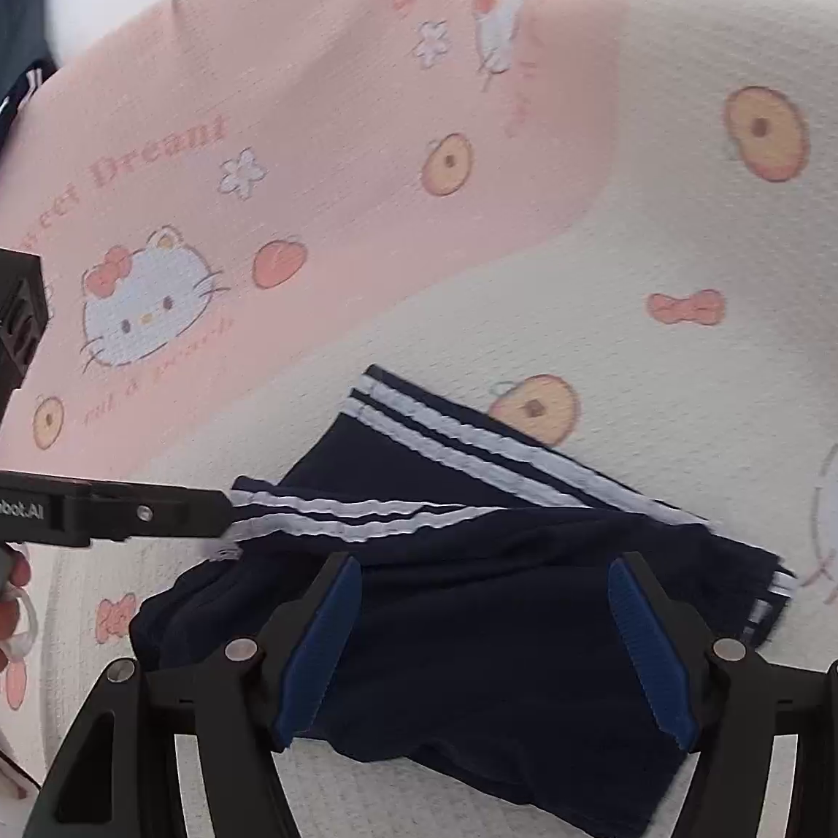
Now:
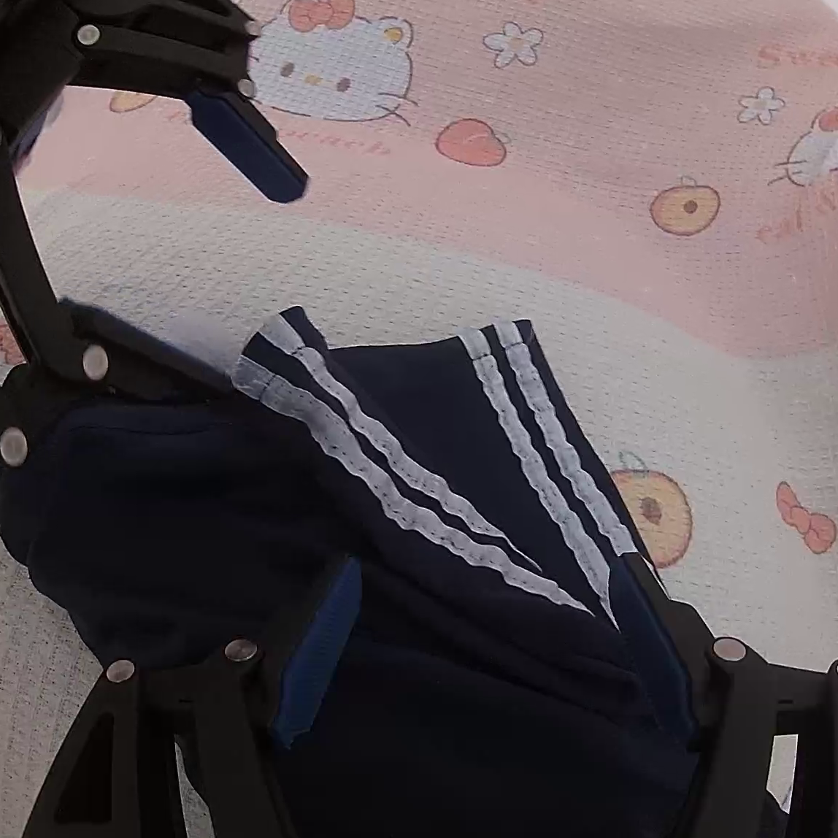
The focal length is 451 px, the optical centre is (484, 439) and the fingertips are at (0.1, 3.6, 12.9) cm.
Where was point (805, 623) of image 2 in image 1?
[735, 386]
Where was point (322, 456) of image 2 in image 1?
[297, 538]
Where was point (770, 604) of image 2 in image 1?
[686, 397]
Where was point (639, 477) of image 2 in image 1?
[514, 394]
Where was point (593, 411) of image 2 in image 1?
[457, 379]
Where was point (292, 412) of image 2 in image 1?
[270, 530]
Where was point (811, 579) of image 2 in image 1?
[722, 347]
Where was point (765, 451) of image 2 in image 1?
[623, 286]
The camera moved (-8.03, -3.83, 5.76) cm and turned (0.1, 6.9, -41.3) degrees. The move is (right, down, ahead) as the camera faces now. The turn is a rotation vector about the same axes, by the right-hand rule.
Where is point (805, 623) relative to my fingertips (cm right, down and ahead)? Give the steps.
In image 1: (735, 386)
Lens distortion: too large to triangulate
Estimated depth ≈ 21.8 cm
Right of the camera ≈ 20.7 cm
Down from the camera ≈ 11.8 cm
From the fingertips = (right, down, depth) - fingertips = (20.7, 11.8, 21.8) - (0.1, 3.6, 12.9) = (20.6, 8.2, 8.9) cm
Between the fingers? no
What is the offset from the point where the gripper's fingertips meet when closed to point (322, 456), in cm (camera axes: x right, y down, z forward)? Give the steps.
In image 1: (297, 538)
Lens distortion: too large to triangulate
Estimated depth ≈ 13.6 cm
Right of the camera ≈ -5.1 cm
Down from the camera ≈ 0.5 cm
From the fingertips = (right, down, depth) - fingertips = (-5.1, 0.5, 13.6) - (0.1, 3.6, 12.9) = (-5.2, -3.1, 0.7) cm
Between the fingers? no
